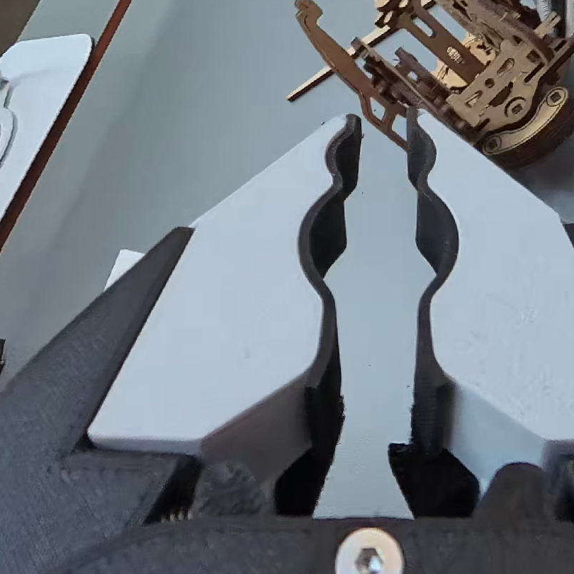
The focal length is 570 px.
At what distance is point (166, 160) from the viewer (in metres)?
0.328

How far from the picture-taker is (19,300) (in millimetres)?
377

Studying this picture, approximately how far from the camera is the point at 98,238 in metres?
0.345

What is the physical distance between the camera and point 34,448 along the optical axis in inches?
2.93

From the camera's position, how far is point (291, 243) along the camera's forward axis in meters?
0.093

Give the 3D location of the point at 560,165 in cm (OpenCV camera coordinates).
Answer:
(9.3, -4.2, 17.8)

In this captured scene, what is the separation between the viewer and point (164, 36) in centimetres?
37.9

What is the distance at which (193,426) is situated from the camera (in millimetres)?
73

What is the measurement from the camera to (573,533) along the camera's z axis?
0.054 meters

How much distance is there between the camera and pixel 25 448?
0.245 ft
